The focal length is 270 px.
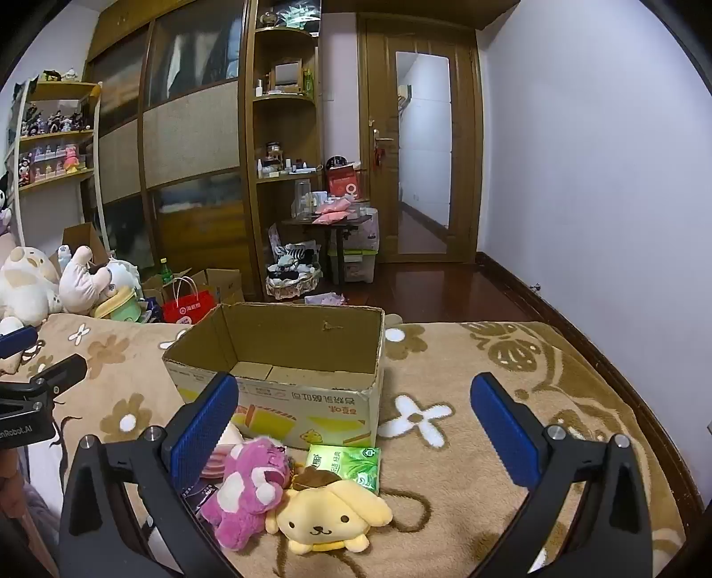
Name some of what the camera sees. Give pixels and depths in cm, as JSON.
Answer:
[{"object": "yellow dog plush", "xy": [325, 511], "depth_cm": 16.6}, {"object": "green tissue pack", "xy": [347, 465], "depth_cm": 23.0}, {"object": "blanket", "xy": [456, 467], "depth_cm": 23.9}, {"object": "pink bear plush", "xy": [249, 485], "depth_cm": 18.0}]

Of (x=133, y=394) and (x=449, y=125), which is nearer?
(x=133, y=394)

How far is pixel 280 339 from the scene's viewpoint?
15.21 inches

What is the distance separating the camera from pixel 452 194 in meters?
1.87

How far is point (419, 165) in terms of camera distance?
1.81m

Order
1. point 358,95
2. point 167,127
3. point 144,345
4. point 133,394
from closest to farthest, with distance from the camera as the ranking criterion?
point 133,394 → point 144,345 → point 167,127 → point 358,95

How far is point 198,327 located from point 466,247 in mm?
2099

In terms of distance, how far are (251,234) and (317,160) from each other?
565 millimetres

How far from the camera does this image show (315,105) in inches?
49.37

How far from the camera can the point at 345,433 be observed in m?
0.25

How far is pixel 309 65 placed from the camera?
1129mm

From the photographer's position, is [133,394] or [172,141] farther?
[172,141]

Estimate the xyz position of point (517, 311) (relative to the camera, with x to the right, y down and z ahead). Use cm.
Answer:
(97.6, 9.3, 144.4)

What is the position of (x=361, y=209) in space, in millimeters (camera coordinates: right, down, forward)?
(33, -450, 1387)

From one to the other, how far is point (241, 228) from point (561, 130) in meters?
1.80

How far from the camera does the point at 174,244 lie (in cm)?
140.5

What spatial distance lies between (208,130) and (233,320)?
1257 millimetres

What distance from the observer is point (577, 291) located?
101.4cm
